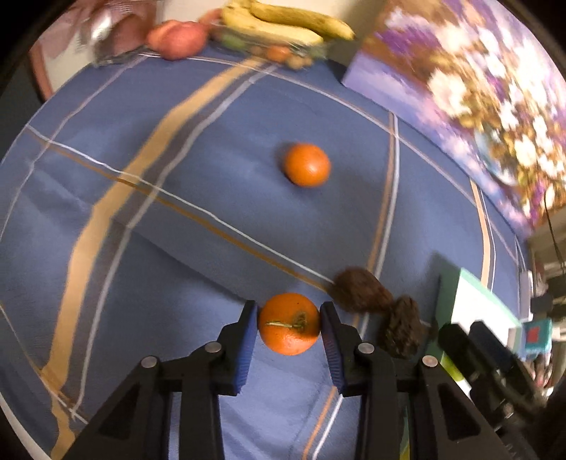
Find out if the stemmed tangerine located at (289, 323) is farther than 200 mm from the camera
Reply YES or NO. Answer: NO
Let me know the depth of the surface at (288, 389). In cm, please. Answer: 13.2 cm
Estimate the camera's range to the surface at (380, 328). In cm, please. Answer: 16.1 cm
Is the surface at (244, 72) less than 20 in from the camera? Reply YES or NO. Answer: YES
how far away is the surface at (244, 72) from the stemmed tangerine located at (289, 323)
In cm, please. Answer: 29.9 cm
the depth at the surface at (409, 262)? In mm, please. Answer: 186 mm
